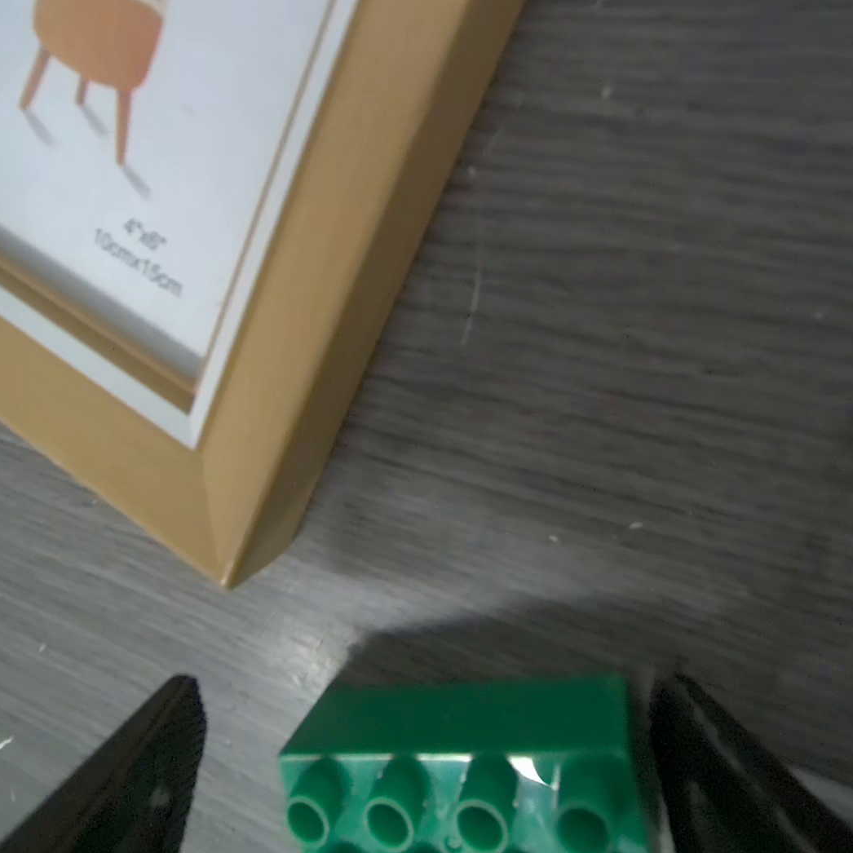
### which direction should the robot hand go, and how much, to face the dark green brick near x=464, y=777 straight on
0.4cm right, then 0.6cm down.

